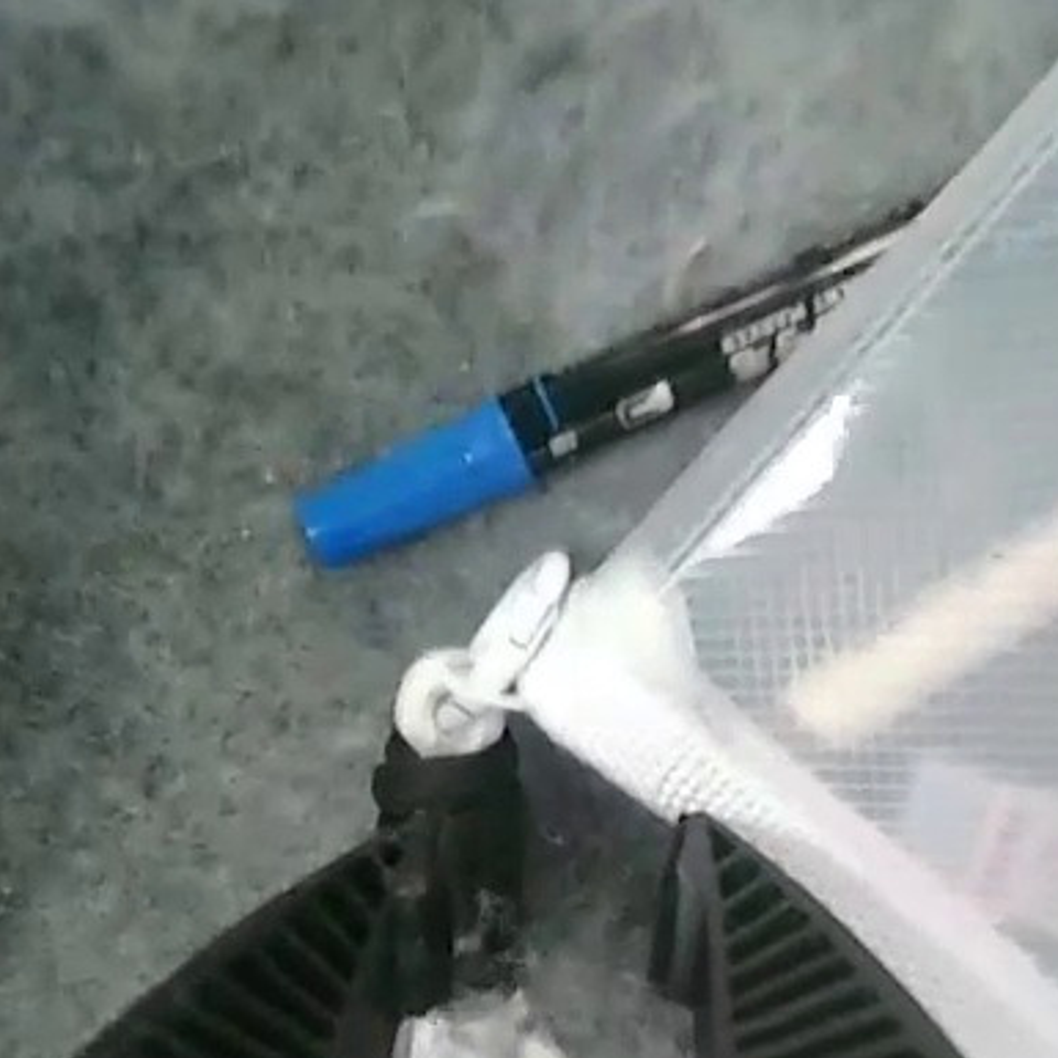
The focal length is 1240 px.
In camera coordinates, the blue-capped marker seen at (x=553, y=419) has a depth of 0.134m.
